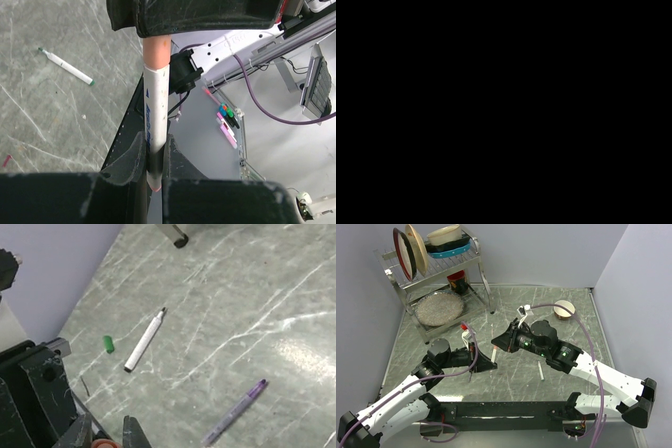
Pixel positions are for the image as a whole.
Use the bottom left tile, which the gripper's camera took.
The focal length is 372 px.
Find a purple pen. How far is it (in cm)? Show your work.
Location: (235, 410)
Endpoints: (204, 445), (266, 380)
Span in pixels = √((266 − 204)² + (445 − 380)²) = 90 px
True span ≈ 10.5 cm
Depth = focal length × true span / span in pixels = 372 × 10.5 / 90 = 43.4 cm
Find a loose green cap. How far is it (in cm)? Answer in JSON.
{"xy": [108, 343], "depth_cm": 62.0}
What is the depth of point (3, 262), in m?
0.168
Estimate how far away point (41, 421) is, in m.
0.197
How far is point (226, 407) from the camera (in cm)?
44.7
